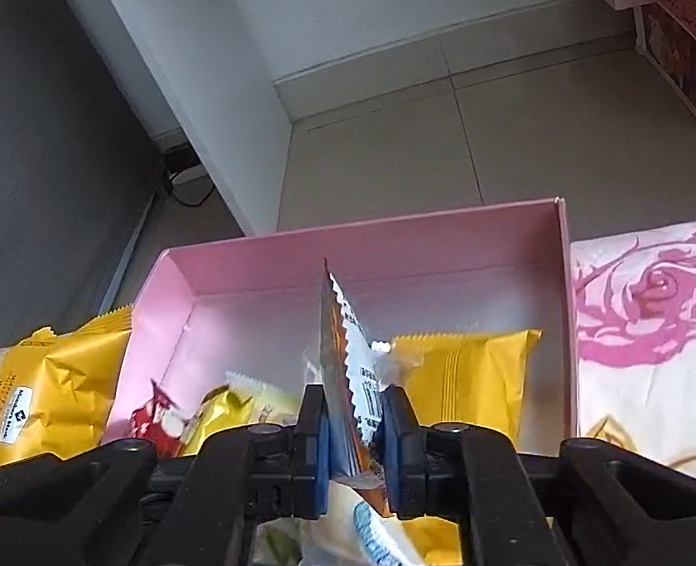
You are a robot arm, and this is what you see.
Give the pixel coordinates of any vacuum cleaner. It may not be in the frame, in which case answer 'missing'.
missing

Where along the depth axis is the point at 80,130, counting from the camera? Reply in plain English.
Judging by eye, the point at 80,130 is 89.8 cm from the camera.

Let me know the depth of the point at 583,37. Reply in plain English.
From the viewpoint of this photo, the point at 583,37 is 103.9 cm away.

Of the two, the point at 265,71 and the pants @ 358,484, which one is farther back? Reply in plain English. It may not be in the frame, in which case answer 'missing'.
missing

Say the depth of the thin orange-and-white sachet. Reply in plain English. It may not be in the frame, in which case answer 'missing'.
Seen from the camera, the thin orange-and-white sachet lies at a depth of 13.2 cm.

